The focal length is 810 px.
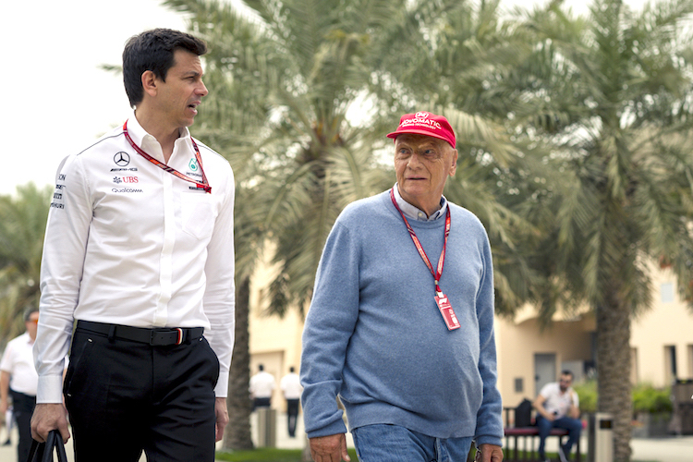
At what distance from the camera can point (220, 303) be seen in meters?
3.08

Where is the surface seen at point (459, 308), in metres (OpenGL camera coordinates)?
(0.43, -0.29, -3.08)

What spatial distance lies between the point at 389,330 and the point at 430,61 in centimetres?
893

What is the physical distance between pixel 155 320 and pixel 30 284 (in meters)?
25.2

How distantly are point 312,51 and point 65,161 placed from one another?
921cm

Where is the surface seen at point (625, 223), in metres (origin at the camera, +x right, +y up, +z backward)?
(4.52, 0.13, -13.18)

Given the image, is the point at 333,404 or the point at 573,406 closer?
the point at 333,404

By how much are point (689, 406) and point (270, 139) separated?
1192 cm

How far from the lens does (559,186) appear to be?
11.4 meters

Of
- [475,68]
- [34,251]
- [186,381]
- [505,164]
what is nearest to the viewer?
[186,381]

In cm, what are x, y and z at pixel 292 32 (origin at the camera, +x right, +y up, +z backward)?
(-79, 291, -1191)

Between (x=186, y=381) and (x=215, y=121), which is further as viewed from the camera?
(x=215, y=121)

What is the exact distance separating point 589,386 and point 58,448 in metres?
26.8

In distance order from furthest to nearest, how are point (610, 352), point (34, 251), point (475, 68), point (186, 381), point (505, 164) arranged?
point (34, 251) > point (610, 352) > point (475, 68) > point (505, 164) > point (186, 381)

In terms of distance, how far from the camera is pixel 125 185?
2.81 m

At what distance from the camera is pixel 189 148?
119 inches

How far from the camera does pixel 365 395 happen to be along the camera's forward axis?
9.73 ft

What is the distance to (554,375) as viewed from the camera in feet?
115

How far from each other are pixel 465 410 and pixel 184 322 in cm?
108

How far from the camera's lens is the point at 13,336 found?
2561cm

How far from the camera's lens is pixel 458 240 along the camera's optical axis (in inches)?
127

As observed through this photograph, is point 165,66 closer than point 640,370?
Yes

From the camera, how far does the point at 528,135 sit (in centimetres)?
1299
